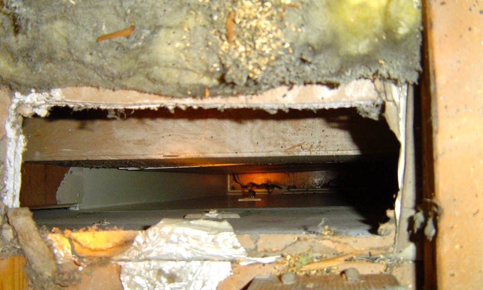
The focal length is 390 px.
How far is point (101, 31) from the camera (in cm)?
32.4
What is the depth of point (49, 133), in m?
0.508
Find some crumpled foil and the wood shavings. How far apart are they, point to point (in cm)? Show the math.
Crumpled foil: at (185, 241), depth: about 37.1 cm
Wood shavings: at (117, 34), depth: about 32.2 cm
Difference across the image: about 19.2 cm
Depth difference = 37.1 - 32.2 = 4.9 cm
Straight-line distance = sqrt(difference across the image^2 + depth difference^2) = sqrt(19.2^2 + 4.9^2) = 19.8 cm
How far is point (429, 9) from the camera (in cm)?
29.8
